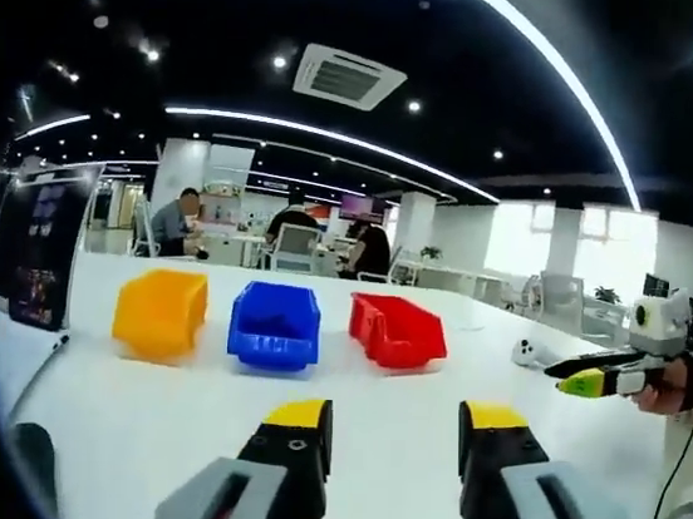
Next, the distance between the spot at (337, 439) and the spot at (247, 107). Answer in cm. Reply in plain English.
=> The direct distance between the spot at (337, 439) and the spot at (247, 107) works out to 394.6 centimetres.
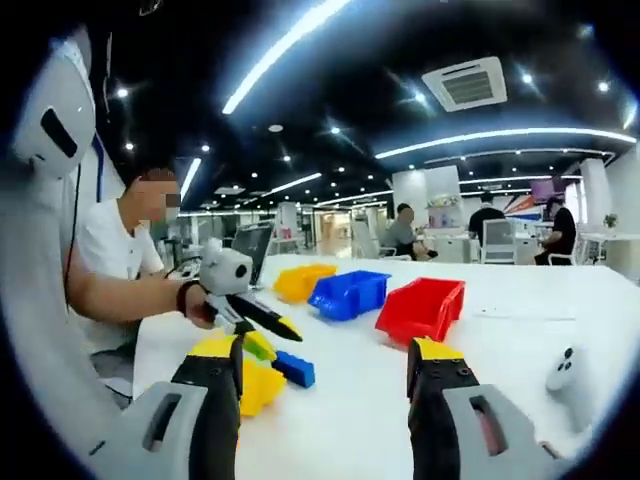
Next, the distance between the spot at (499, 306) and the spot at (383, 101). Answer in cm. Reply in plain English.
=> The direct distance between the spot at (499, 306) and the spot at (383, 101) works out to 283.0 centimetres.
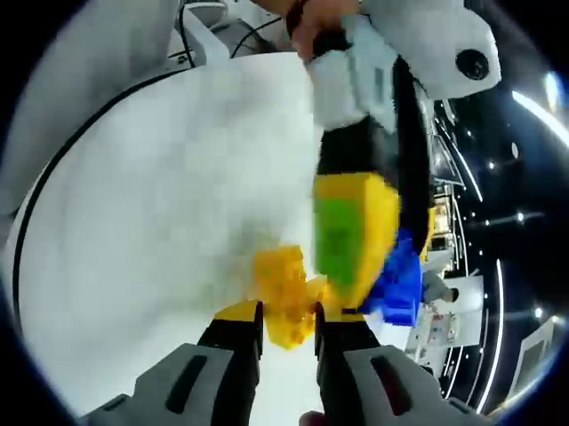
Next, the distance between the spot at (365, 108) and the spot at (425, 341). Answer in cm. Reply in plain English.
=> The direct distance between the spot at (365, 108) and the spot at (425, 341) works out to 402.3 centimetres.
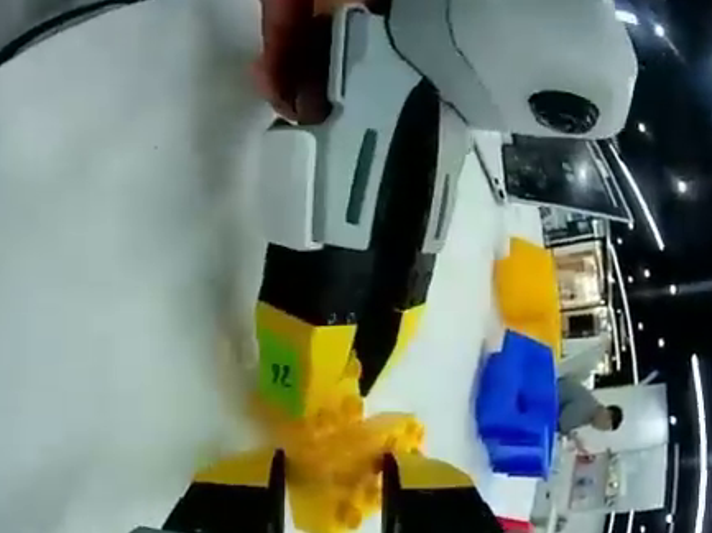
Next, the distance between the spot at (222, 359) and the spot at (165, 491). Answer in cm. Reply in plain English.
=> The direct distance between the spot at (222, 359) and the spot at (165, 491) works out to 5.3 centimetres.
